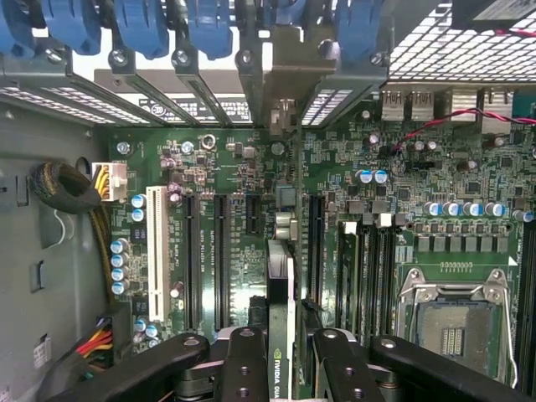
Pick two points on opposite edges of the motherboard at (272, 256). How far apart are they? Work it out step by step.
Physical size ~ 27.1 cm
Edges: (115, 267), (523, 241)
Size in pixels = sqrt((523 - 115)**2 + (267 - 241)**2) = 409 px
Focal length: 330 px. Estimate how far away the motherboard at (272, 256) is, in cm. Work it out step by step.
Depth = focal length * physical size / size in pixels = 330 * 27.1 / 409 = 21.9 cm
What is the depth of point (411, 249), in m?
0.218
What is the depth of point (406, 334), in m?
0.222
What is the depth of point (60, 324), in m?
0.179
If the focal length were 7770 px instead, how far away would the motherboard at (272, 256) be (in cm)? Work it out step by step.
Depth = focal length * physical size / size in pixels = 7770 * 27.1 / 409 = 514.8 cm
